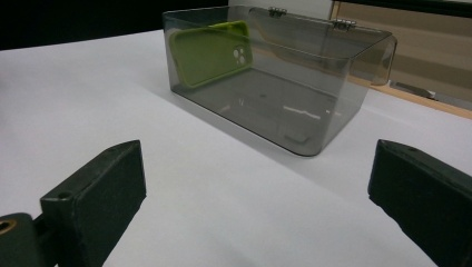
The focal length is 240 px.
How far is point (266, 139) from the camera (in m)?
0.257
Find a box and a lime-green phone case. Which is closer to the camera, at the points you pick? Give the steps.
Box: at (271, 66), depth: about 21.4 cm
Lime-green phone case: at (210, 49), depth: about 25.1 cm
Comparison: 21.4 < 25.1
Answer: box
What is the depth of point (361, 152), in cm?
24.8
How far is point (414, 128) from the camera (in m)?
0.295
